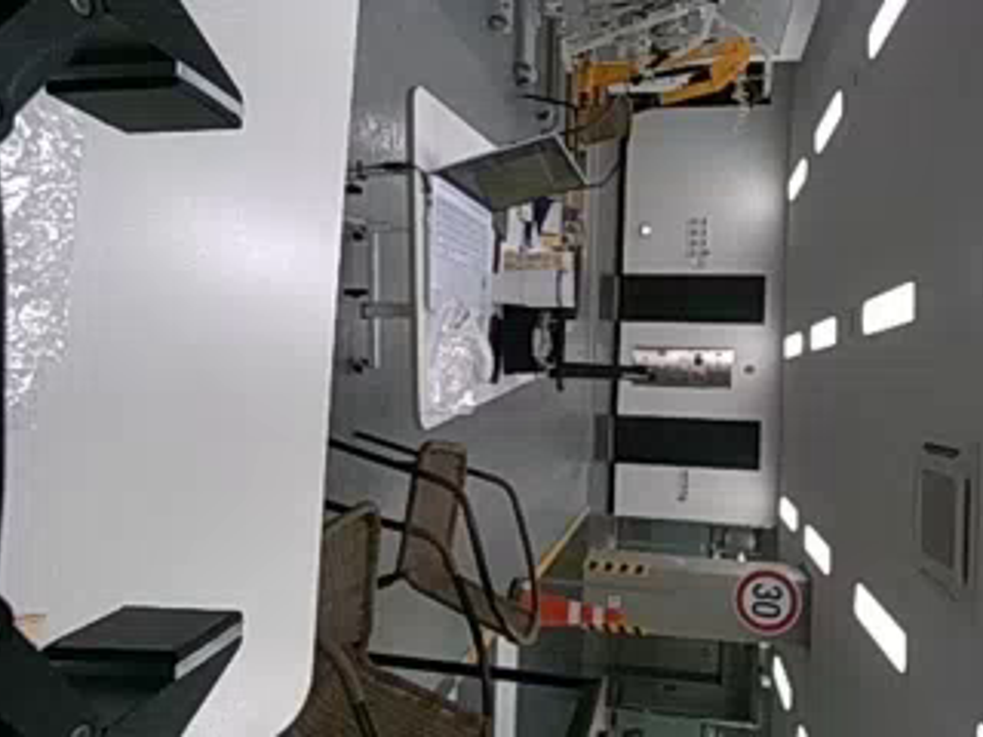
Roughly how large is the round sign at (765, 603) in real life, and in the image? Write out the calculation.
Real span ≈ 43.6 cm
Edges: (735, 603), (800, 603)
Span in pixels = 800 − 735 = 65 px
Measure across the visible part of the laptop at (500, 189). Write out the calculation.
Real span ≈ 32.1 cm
Edges: (428, 278), (545, 135)
Span in pixels = √((545 − 428)² + (278 − 135)²) = 185 px
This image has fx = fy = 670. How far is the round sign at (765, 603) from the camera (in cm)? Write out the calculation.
Depth = focal length × real span ÷ span in pixels = 670 × 43.6 ÷ 65 = 449.4 cm
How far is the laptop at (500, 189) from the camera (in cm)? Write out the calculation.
Depth = focal length × real span ÷ span in pixels = 670 × 32.1 ÷ 185 = 116.3 cm
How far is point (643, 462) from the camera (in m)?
10.568
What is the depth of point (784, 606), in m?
4.574
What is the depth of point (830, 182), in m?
7.332
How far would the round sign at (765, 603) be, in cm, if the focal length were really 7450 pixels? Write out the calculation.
Depth = focal length × real span ÷ span in pixels = 7450 × 43.6 ÷ 65 = 4997.2 cm
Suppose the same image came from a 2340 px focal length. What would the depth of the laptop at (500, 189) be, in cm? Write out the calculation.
Depth = focal length × real span ÷ span in pixels = 2340 × 32.1 ÷ 185 = 406.0 cm
